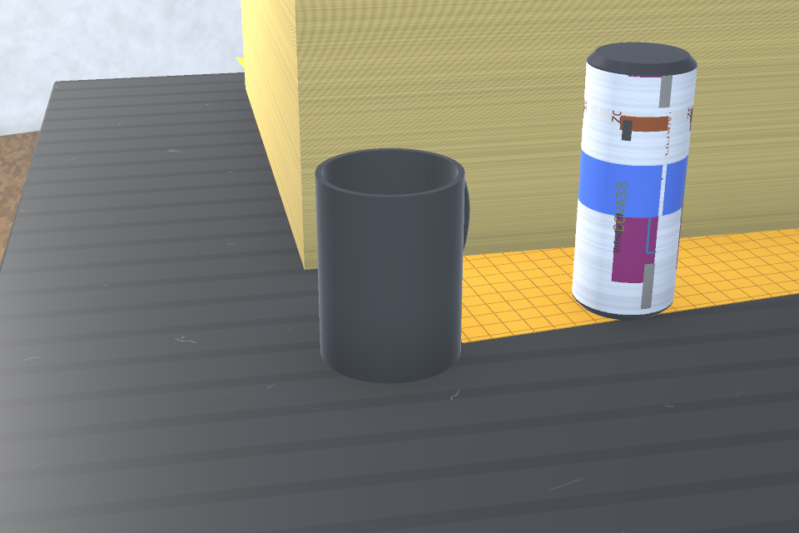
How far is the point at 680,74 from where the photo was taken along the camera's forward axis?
1.831ft

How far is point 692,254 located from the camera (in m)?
0.689

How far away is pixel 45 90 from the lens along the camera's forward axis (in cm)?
309.4

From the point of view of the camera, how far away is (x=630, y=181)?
57.6 centimetres

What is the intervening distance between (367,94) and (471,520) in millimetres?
268

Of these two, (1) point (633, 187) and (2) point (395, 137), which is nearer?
(1) point (633, 187)

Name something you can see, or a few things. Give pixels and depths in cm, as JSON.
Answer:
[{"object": "can", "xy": [632, 177], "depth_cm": 57.5}]

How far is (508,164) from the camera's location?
2.199ft

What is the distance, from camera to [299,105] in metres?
0.632

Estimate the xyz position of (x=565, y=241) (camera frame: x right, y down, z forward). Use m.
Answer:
(0.098, -0.015, 0.697)

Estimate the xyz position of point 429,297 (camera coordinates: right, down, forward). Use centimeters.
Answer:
(1.3, 1.4, 53.7)

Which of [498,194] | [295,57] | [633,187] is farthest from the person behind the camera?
[498,194]

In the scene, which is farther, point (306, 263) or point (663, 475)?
point (306, 263)

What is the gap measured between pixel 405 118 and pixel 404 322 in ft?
0.502

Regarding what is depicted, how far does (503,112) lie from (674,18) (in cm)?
10.8

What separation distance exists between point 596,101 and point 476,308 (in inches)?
4.96

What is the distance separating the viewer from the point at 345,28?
0.621 meters

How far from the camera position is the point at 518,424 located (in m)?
0.517
